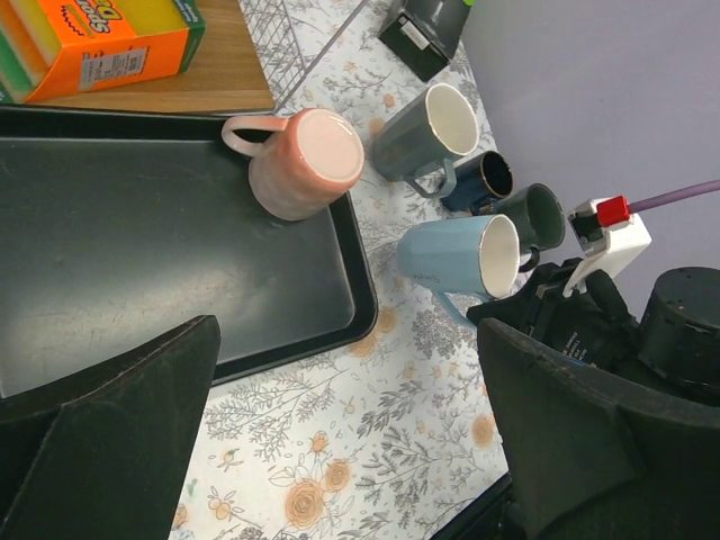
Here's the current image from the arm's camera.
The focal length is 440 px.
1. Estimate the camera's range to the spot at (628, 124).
59.9 cm or so.
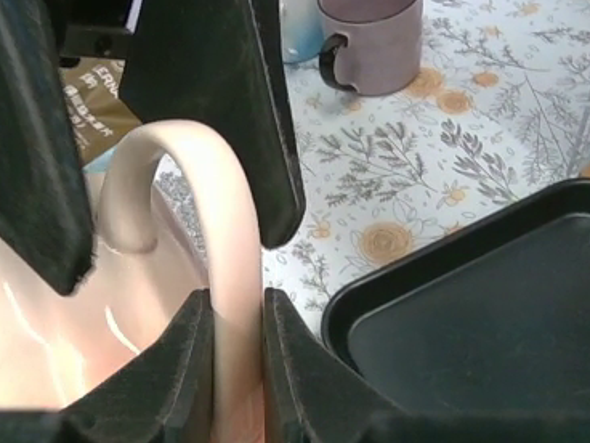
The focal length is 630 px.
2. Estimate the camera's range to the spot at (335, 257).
49.2 cm or so.
